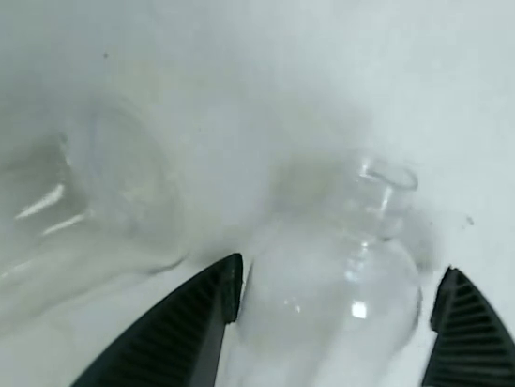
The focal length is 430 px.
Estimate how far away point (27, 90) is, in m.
0.105
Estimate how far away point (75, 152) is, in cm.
11.3
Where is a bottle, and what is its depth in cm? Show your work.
Position in the image: (329, 305)
Endpoints: (245, 291), (410, 335)
Span in the image = sqrt((410 - 245)^2 + (335 - 291)^2) = 171 px
True span: about 5.3 cm
Distance = focal length * true span / span in the image = 430 * 5.3 / 171 = 13.3 cm
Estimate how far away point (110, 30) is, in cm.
9.9
